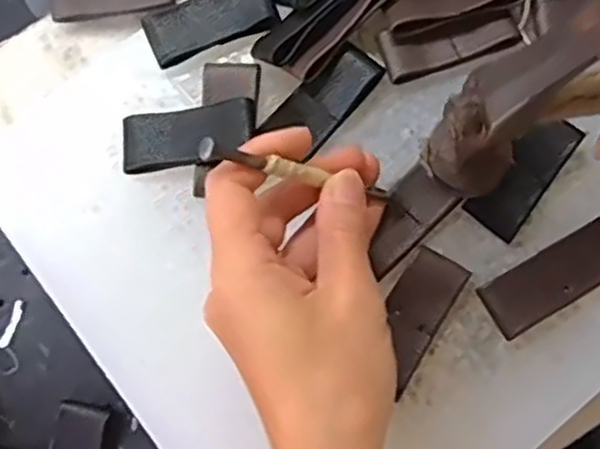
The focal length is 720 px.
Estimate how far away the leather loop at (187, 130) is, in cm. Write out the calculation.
Opposite edges: (122, 147), (254, 126)
True span ≈ 5.9 cm
Apparent span = √((254 − 122)² + (147 − 126)²) = 134 px
Distance = focal length × true span / apparent span = 720 × 5.9 / 134 = 31.7 cm
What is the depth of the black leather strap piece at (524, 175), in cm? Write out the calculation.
Opposite edges: (563, 121), (487, 229)
True span ≈ 5.8 cm
Apparent span = √((563 − 487)² + (229 − 121)²) = 132 px
Distance = focal length × true span / apparent span = 720 × 5.8 / 132 = 31.6 cm
